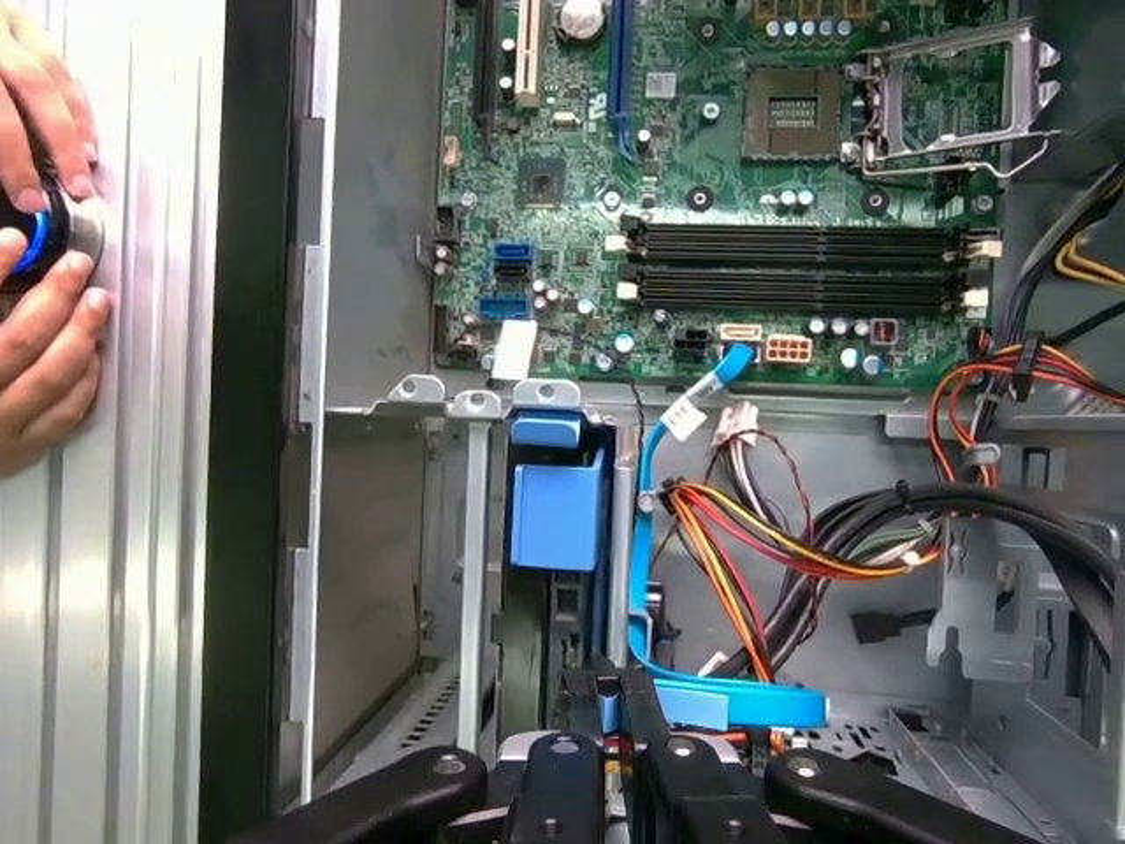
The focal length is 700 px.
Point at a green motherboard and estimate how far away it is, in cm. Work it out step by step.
Position in the image: (654, 197)
Opposite edges: (439, 185), (996, 196)
Size in the image = sqrt((996 - 439)^2 + (196 - 185)^2) = 557 px
True size ≈ 24.3 cm
Distance = focal length * true size / size in the image = 700 * 24.3 / 557 = 30.5 cm
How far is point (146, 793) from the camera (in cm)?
36.7
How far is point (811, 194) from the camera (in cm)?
29.4
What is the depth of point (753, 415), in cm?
30.8
